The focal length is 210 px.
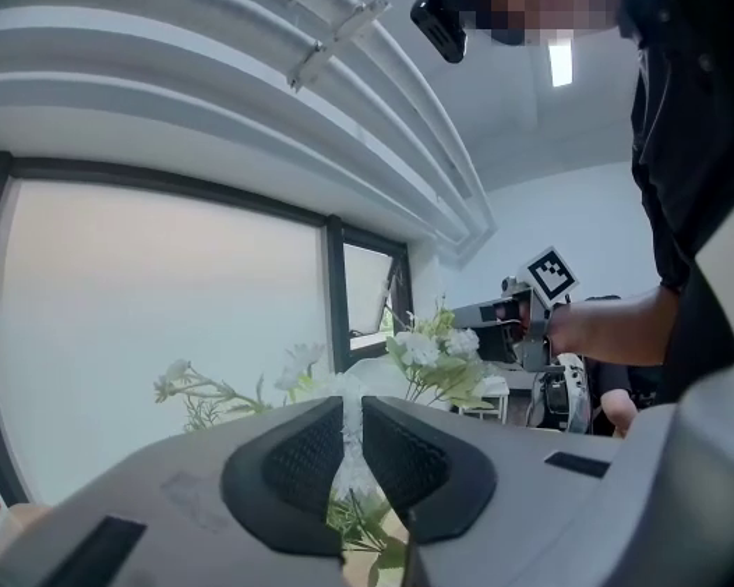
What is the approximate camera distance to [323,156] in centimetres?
84.4

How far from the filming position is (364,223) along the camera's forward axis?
1.32 m

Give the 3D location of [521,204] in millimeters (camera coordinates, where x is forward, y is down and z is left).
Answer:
(1971, -970, -1703)

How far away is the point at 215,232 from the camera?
28.65 inches

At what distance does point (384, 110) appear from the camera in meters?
0.69

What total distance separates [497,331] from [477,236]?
7.757 feet

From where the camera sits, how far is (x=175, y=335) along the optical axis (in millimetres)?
580

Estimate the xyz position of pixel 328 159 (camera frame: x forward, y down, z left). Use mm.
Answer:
(869, -623, 167)

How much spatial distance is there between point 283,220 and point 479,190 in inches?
51.67

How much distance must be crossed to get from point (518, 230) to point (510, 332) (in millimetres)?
2382

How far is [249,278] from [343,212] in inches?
24.78

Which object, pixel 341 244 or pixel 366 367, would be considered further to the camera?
pixel 341 244

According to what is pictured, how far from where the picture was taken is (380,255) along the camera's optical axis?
1756 mm

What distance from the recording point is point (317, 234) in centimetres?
118.1

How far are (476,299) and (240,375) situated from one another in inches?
90.77

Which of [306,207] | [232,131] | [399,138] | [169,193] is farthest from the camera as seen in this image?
[306,207]

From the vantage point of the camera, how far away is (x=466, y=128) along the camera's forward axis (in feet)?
6.41

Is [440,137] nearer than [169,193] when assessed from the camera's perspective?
No

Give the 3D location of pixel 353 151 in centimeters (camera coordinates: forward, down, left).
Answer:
(92.2, -70.2, 5.3)

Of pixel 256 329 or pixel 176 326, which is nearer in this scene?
pixel 176 326

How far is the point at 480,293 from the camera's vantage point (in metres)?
2.22

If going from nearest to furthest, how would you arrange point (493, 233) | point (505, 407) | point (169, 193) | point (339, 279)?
point (169, 193)
point (339, 279)
point (505, 407)
point (493, 233)

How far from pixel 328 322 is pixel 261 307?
0.41 m
